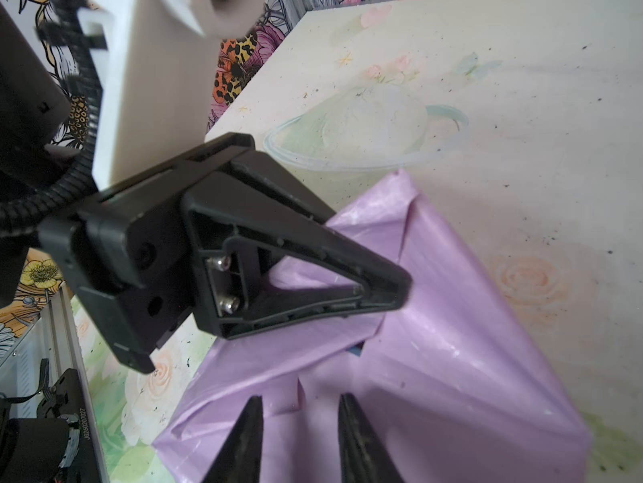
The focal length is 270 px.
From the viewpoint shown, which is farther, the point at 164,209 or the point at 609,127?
the point at 609,127

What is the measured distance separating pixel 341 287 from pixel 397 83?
34.4 cm

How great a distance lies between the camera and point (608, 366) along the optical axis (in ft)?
0.566

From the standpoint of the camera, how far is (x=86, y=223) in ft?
0.238

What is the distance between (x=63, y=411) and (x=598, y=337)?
549 mm

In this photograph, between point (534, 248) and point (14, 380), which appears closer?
point (534, 248)

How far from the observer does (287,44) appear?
551mm

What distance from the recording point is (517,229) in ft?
0.749

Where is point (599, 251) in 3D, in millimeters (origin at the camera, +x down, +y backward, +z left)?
(7, -202, -190)

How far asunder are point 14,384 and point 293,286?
2.017 ft

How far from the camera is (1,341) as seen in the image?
0.443 metres

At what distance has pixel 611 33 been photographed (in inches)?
11.10

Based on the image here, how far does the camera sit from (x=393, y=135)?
328 mm

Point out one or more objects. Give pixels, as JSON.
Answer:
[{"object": "gift box", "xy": [359, 351]}]

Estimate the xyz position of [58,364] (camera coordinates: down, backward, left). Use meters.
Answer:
(0.178, -0.376, 0.408)

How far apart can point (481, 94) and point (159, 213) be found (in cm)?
34.1

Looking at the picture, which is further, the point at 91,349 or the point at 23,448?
the point at 91,349

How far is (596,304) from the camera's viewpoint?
189 millimetres
